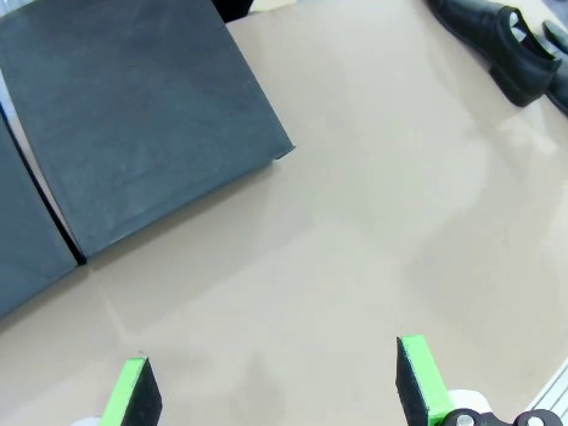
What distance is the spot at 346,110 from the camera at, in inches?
20.3 in
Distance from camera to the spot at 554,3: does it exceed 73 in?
Yes
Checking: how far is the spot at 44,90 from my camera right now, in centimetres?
33.9 cm
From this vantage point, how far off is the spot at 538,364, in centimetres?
45.4 cm
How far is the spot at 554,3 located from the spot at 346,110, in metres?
2.876 m
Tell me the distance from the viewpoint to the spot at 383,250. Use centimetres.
46.2 cm
